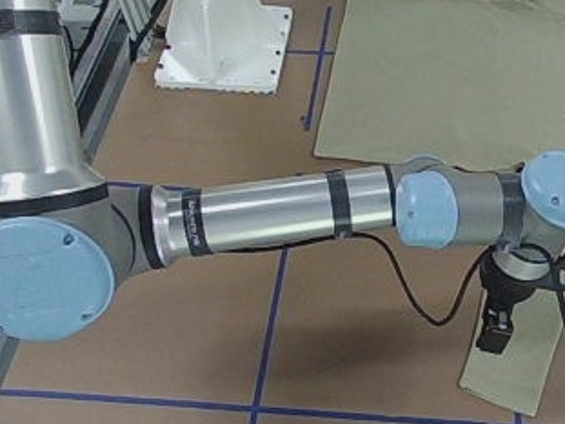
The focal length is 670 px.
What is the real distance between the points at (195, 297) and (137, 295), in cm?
10.0
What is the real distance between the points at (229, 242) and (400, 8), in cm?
98.6
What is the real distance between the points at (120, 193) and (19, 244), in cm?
18.6
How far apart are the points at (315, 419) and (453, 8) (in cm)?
100.8
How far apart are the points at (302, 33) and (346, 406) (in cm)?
87.0
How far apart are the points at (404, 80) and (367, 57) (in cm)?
10.9
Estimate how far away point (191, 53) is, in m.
1.45
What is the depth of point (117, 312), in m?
1.11
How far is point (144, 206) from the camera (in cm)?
73.1
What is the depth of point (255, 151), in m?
1.31
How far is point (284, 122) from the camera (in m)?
1.36
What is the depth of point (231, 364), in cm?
106.3
